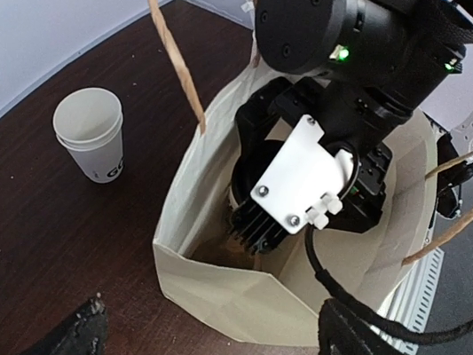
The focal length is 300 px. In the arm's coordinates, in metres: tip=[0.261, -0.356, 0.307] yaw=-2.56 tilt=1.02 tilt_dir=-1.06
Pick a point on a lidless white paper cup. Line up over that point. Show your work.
Lidless white paper cup: at (89, 145)
Where the gripper would land: (186, 332)
Offset right in the image ≈ -0.128 m
Offset up in the image ≈ 0.192 m
Image right, in the arm's axes = (cos(yaw), sin(yaw)) = (cos(-2.56), sin(-2.56)) = (-0.836, -0.549)
Image up, in the arm's axes = (-sin(yaw), cos(yaw)) = (0.549, -0.836)
Move = offset right × image right + offset up × image up = -0.128 × (-0.836, -0.549) + 0.192 × (0.549, -0.836) = (0.212, -0.090) m
New position = tip + move = (0.261, -0.356) + (0.212, -0.090) = (0.473, -0.446) m
Distance to move = √(0.212² + (-0.090)²) = 0.230 m
Lined up before moving (within 0.02 m)? 0.230 ≥ 0.02, so no
